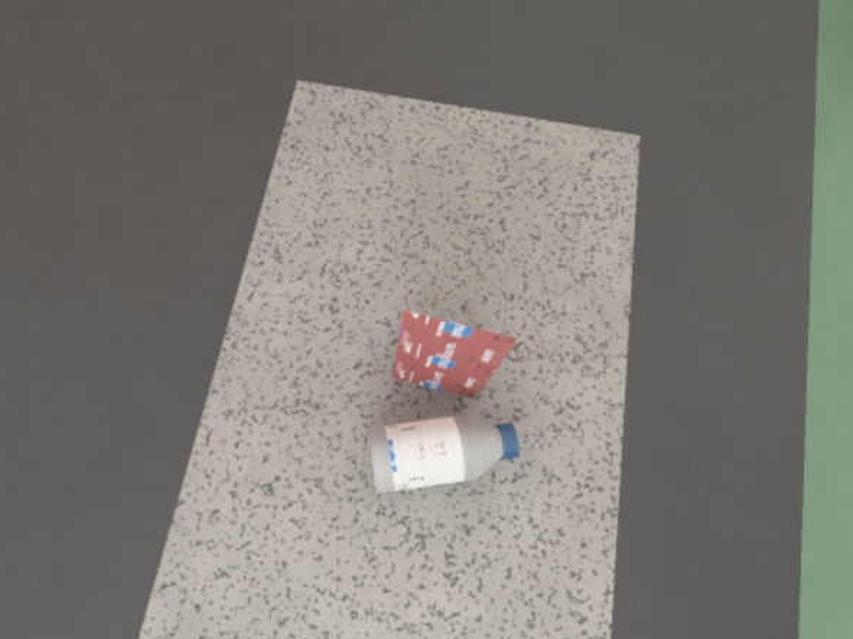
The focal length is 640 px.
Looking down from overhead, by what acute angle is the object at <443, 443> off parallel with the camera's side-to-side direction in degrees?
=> 10
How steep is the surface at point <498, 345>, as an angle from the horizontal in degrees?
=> 90
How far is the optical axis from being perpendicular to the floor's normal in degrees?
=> 69
